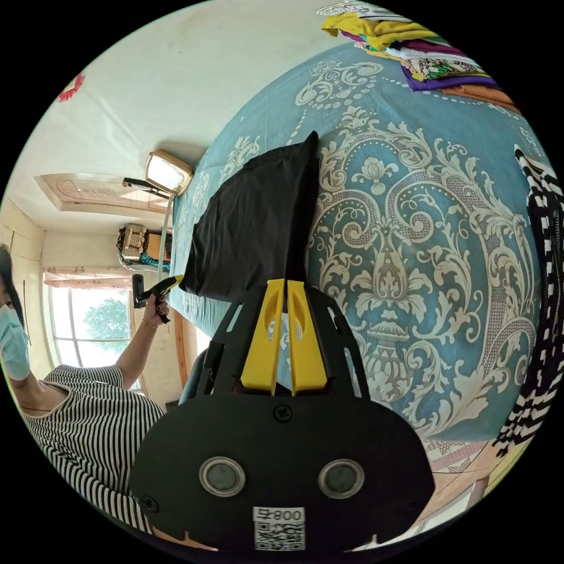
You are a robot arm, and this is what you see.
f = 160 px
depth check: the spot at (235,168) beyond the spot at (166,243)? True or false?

False

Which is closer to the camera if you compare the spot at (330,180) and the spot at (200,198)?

The spot at (330,180)

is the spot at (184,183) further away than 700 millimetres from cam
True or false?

True

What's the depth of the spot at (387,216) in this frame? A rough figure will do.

153 millimetres

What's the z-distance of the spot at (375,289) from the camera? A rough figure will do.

163 millimetres

